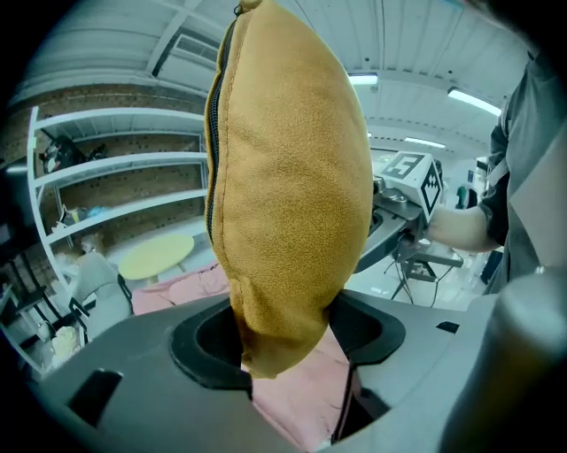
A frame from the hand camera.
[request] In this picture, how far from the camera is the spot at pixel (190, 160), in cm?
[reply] The depth is 153.6 cm.
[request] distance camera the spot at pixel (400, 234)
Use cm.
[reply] 14.2 cm.
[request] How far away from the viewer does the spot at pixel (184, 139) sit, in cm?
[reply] Close to 141.6 cm.
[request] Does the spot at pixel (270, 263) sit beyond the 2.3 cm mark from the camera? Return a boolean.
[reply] true
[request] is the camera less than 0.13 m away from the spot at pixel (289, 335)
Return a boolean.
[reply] true
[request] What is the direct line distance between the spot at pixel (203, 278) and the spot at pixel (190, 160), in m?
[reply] The distance is about 1.872 m.
